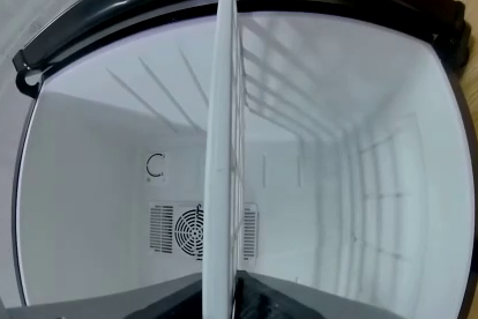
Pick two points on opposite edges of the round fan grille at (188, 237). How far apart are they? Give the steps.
Real size ~ 7.3 cm
Edge pixels: (188, 210), (188, 253)
Size in the image = 253 - 210 = 43 px
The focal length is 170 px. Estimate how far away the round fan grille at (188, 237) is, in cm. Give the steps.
Depth = focal length * real size / size in the image = 170 * 7.3 / 43 = 28.9 cm
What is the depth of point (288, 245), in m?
0.265
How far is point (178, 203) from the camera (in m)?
0.294
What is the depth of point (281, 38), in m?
0.112
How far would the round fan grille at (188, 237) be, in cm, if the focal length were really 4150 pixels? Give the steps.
Depth = focal length * real size / size in the image = 4150 * 7.3 / 43 = 704.5 cm
